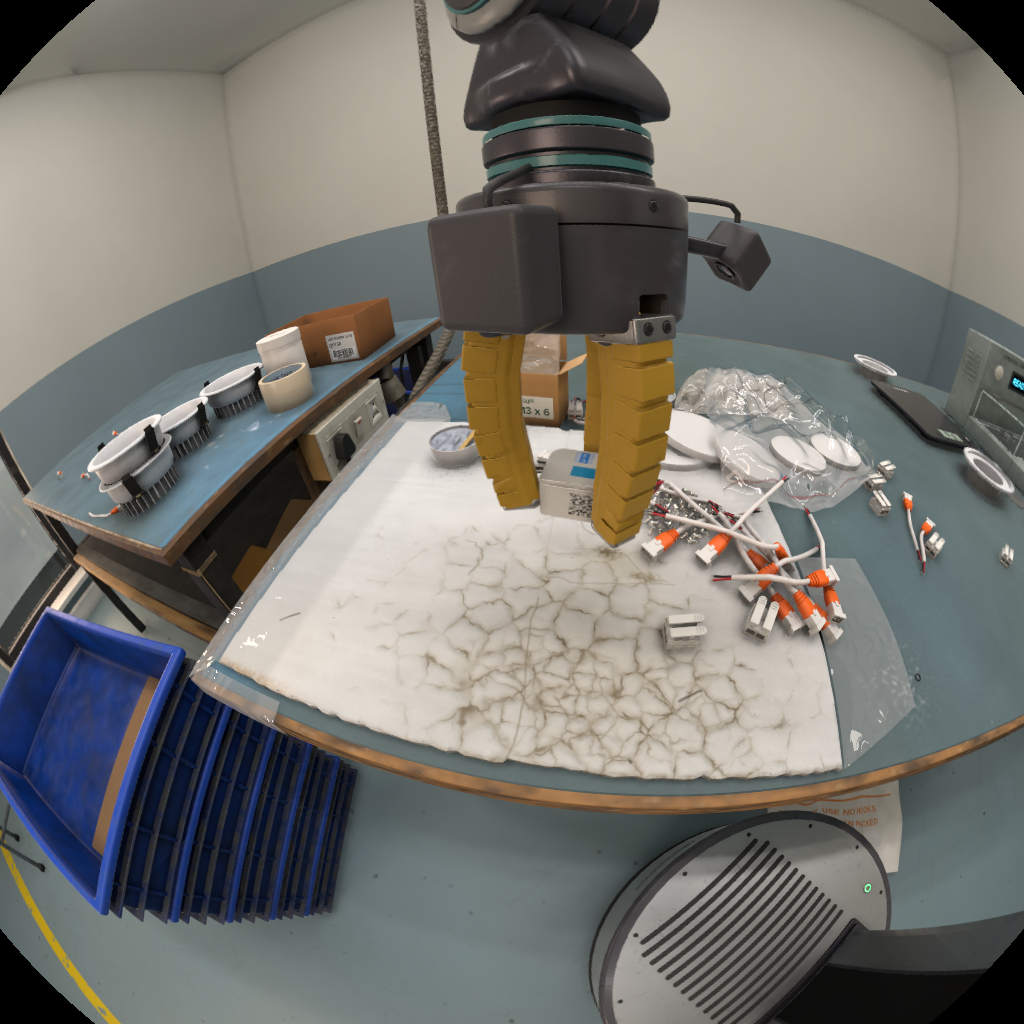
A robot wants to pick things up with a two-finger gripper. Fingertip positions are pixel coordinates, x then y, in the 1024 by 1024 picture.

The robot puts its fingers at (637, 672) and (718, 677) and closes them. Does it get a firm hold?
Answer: No

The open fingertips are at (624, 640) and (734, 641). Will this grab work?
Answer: Yes

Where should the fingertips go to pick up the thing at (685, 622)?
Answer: [[678, 610], [682, 665]]

